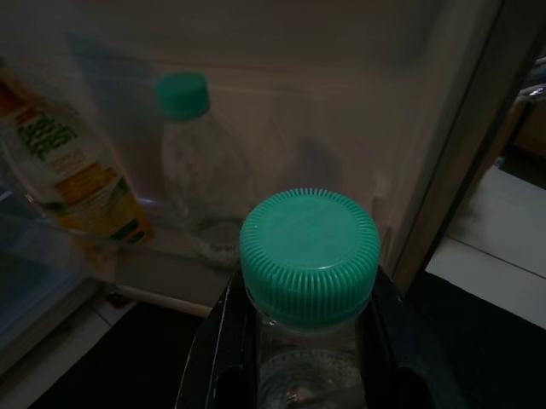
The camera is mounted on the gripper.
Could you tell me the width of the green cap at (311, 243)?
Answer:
~28 mm.
